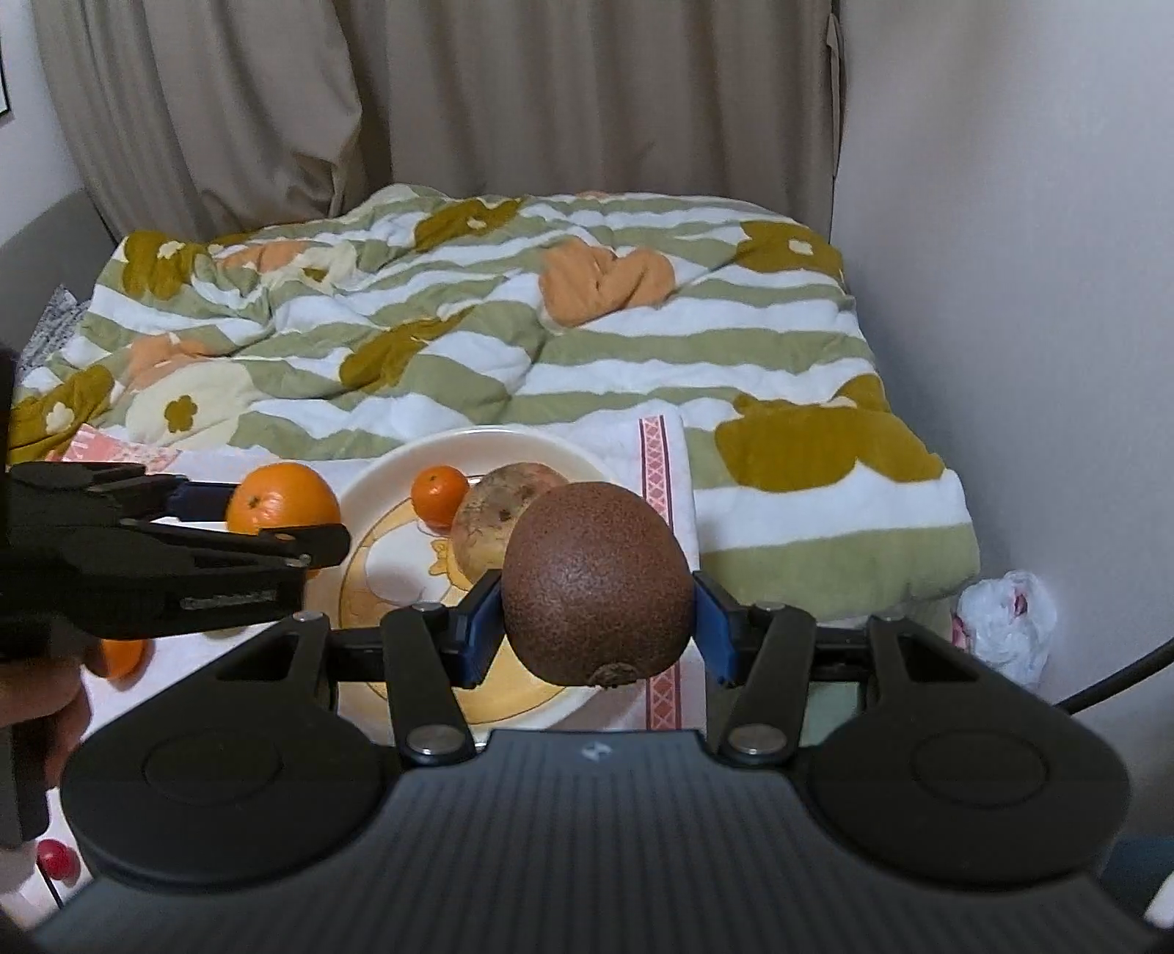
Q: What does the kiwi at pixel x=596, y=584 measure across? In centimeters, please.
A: 4.5 centimeters
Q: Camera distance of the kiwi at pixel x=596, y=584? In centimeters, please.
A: 11.9 centimeters
